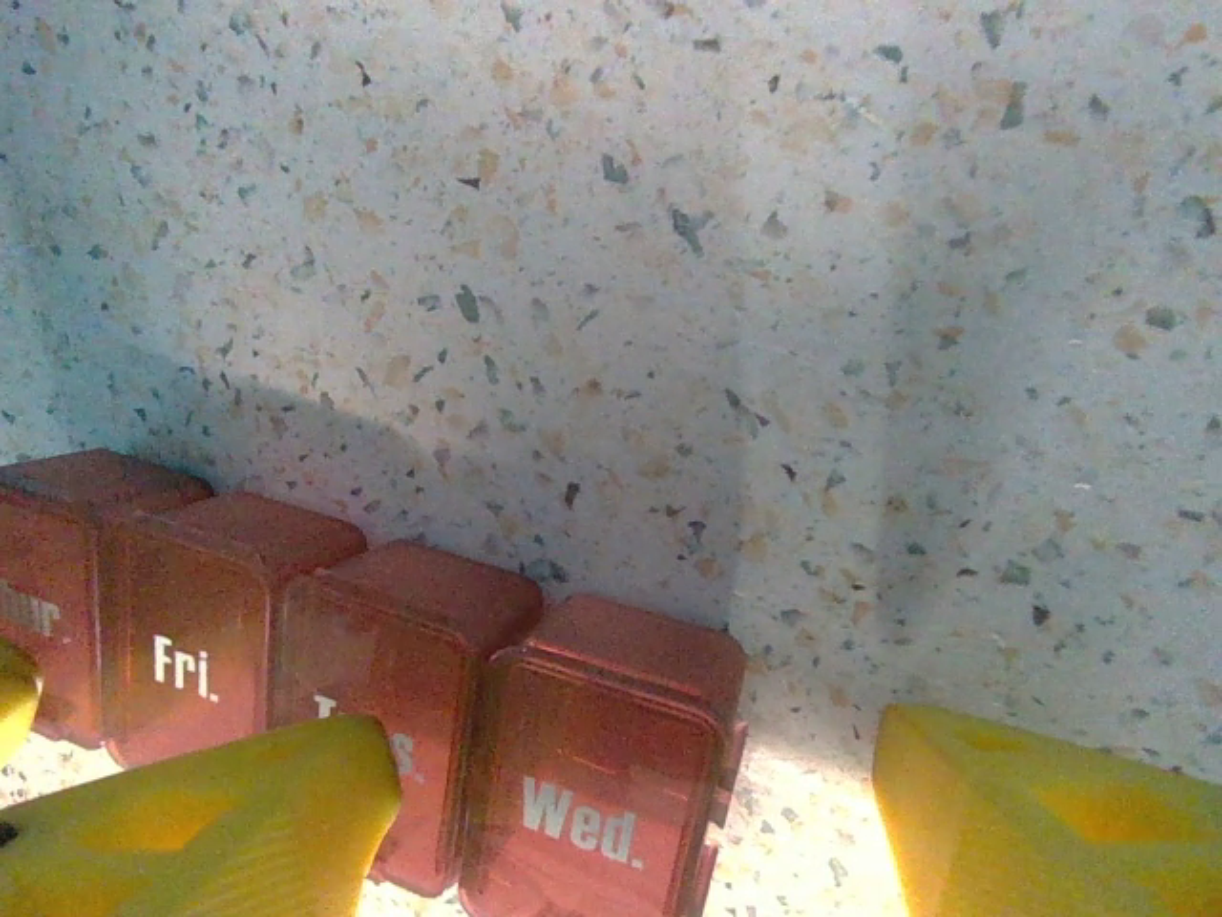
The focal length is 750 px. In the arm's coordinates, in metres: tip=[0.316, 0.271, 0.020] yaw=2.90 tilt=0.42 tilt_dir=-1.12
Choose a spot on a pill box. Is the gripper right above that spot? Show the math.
Pill box: at (384, 709)
Spot straight below the gripper: (624, 743)
Gap right in the image ≈ -0.027 m
Gap up in the image ≈ 0.007 m
Image right, in the arm's axes = (cos(yaw), sin(yaw)) = (cos(2.90), sin(2.90)) = (-0.971, 0.239)
Image up, in the arm's axes = (-sin(yaw), cos(yaw)) = (-0.239, -0.971)
Move = gap right × image right + gap up × image up = -0.027 × (-0.971, 0.239) + 0.007 × (-0.239, -0.971) = (0.025, -0.013) m
Goal = tip + move = (0.316, 0.271) + (0.025, -0.013) = (0.341, 0.258) m
Distance to move = √(0.025² + (-0.013)²) = 0.028 m
Lined up (within 0.02 m)? 0.028 ≥ 0.02, so no
